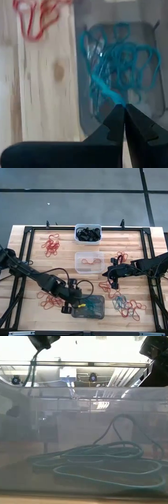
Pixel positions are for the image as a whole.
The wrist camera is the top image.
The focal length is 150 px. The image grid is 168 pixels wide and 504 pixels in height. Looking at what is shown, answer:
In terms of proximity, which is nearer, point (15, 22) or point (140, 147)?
point (140, 147)

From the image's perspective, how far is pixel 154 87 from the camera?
0.23 m

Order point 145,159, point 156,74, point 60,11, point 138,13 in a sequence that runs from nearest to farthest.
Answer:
point 145,159, point 156,74, point 138,13, point 60,11

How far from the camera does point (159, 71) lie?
238 millimetres

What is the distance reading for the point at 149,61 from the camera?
0.24m

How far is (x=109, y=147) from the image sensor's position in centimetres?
3.4

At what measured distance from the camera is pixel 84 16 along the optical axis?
0.900 feet

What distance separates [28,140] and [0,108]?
6.8 cm

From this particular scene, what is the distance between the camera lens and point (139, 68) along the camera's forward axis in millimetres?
243

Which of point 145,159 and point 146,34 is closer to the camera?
point 145,159

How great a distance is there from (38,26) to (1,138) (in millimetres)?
193

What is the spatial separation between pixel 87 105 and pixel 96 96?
0.02 m

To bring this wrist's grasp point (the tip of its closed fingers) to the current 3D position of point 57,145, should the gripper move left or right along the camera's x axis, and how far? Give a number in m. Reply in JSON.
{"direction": "left", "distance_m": 0.036}

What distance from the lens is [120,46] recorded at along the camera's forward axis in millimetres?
254

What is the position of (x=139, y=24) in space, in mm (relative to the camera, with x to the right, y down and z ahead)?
(98, -106, 257)

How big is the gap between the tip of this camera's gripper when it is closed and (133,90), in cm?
14.3

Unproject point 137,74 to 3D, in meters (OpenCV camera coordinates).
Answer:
(0.090, -0.015, 0.242)

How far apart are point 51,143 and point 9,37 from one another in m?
0.29

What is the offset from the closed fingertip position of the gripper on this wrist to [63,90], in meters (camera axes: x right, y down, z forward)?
(-0.062, -0.010, 0.152)

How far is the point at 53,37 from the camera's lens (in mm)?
276

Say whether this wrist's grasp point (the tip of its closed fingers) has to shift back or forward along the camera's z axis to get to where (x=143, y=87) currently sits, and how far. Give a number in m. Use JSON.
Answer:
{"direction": "forward", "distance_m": 0.132}

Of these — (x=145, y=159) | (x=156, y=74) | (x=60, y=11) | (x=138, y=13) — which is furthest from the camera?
(x=60, y=11)

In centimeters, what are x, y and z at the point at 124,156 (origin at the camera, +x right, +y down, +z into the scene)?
(6.3, 11.3, 22.6)

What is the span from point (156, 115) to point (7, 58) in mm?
265

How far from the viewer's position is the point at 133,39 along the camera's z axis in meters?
0.25

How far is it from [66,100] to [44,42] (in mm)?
108

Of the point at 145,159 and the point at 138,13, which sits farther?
the point at 138,13
